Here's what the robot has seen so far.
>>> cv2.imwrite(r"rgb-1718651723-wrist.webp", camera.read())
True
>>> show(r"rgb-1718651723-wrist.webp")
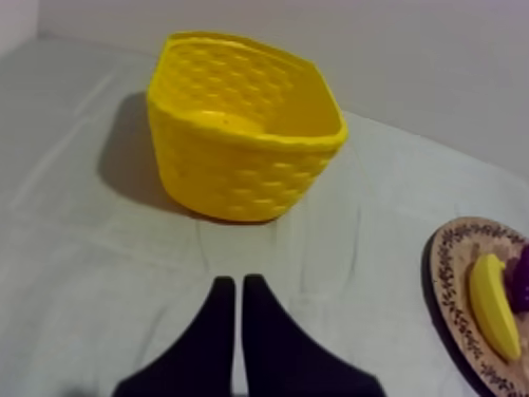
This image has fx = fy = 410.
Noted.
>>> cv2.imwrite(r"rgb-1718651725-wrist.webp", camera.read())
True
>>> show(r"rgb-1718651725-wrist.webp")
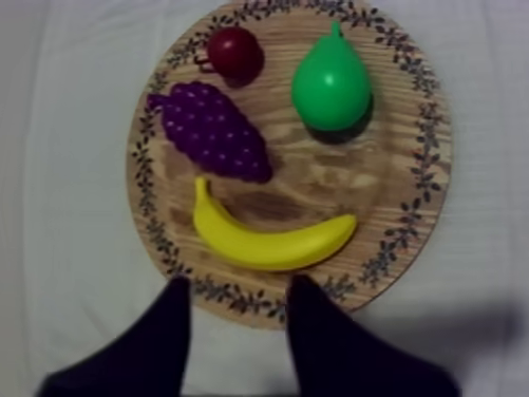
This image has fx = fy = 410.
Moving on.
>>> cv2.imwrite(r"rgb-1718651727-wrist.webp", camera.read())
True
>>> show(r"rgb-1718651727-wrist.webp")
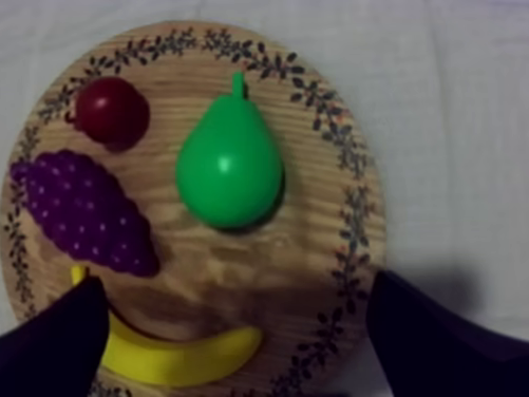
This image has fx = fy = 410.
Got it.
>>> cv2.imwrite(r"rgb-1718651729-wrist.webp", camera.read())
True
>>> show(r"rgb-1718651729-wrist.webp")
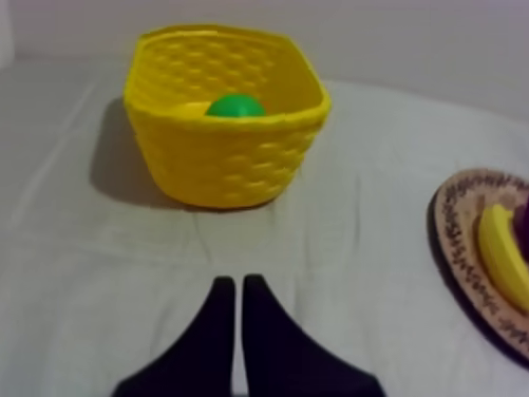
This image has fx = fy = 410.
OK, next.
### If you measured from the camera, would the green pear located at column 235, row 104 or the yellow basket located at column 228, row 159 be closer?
yellow basket

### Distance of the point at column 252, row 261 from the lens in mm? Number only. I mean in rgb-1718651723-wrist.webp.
384

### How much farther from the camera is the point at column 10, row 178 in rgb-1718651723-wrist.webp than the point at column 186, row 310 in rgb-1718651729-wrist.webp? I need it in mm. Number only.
54

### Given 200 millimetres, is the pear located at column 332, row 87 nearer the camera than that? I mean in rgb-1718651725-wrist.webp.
Nope

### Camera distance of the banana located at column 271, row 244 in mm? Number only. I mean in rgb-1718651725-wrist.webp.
335

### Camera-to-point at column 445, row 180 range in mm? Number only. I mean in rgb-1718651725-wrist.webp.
308

